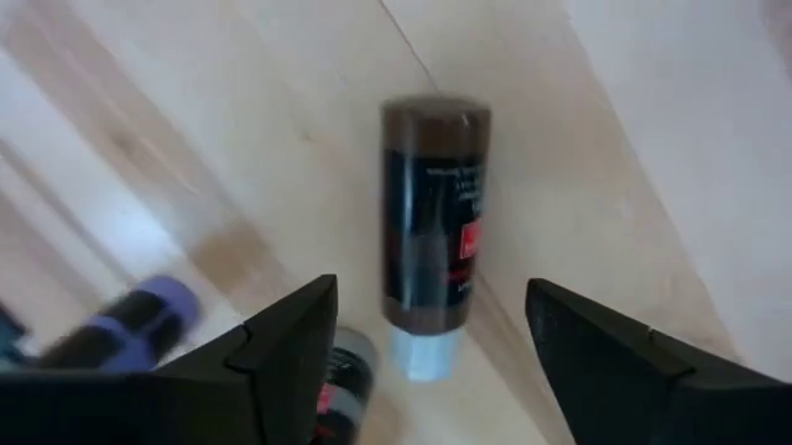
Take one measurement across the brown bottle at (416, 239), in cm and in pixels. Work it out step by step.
Real span: about 3.0 cm
Endpoints: (383, 239), (478, 239)
Span in the image = 478 - 383 = 95 px
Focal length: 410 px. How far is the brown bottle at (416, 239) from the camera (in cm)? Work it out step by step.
Depth = focal length * real span / span in the image = 410 * 3.0 / 95 = 12.9 cm
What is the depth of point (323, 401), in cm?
14.7
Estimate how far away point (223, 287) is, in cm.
18.6
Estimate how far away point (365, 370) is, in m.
0.172
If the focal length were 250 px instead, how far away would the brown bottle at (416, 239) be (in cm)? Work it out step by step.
Depth = focal length * real span / span in the image = 250 * 3.0 / 95 = 7.9 cm
